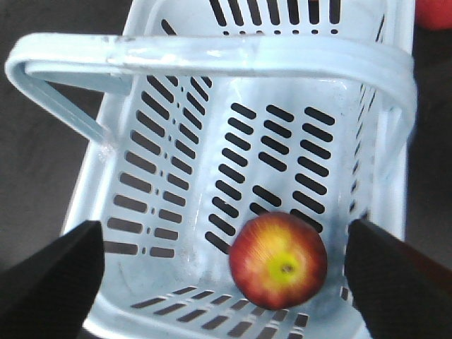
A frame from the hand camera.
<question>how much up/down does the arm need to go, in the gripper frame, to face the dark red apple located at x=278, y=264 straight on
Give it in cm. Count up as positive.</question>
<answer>-9.4</answer>
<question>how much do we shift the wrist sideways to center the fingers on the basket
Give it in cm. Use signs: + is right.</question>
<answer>2.5</answer>
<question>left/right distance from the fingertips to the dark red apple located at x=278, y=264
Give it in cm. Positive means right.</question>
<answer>4.1</answer>
